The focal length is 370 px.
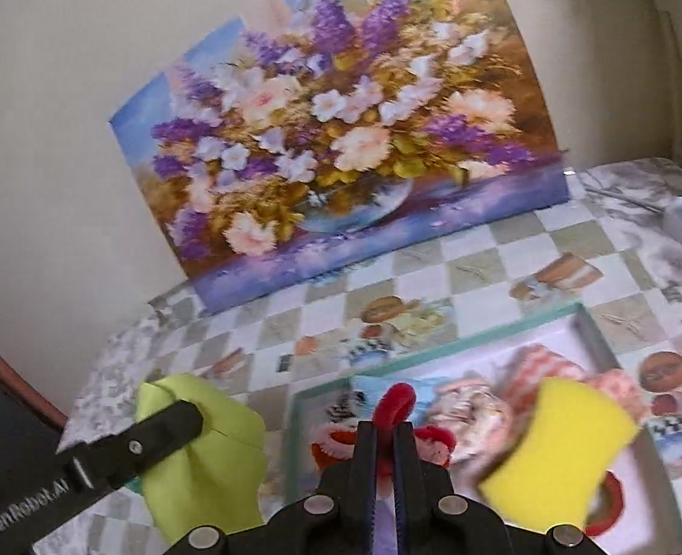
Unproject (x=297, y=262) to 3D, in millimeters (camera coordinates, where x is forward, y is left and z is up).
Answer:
(541, 64, 23)

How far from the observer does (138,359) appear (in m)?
0.664

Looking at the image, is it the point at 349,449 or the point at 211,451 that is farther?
the point at 211,451

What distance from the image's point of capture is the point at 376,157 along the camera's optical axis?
453 mm

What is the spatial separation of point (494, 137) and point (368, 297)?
0.841ft

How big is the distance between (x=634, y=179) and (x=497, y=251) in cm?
25.1

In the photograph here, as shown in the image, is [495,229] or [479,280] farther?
[495,229]

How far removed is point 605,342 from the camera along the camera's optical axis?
238 millimetres

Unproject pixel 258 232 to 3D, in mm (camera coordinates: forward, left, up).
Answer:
(534, 120, 67)

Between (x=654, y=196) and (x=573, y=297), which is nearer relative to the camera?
(x=573, y=297)

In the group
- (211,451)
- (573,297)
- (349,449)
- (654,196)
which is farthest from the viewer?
(654,196)

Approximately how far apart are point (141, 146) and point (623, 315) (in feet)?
2.200

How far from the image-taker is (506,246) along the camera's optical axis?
408 millimetres

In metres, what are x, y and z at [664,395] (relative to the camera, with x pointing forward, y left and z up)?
(0.203, -0.258, -0.085)

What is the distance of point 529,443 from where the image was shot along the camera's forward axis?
0.184 m

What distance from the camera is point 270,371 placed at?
44.6 cm

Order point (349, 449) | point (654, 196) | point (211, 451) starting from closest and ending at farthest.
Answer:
1. point (349, 449)
2. point (211, 451)
3. point (654, 196)

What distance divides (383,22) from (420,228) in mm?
277

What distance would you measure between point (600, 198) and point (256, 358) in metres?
0.504

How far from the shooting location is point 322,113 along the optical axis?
1.452 feet

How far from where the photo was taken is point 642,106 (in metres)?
0.386

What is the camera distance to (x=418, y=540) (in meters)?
0.062

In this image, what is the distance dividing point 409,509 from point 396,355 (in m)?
0.304
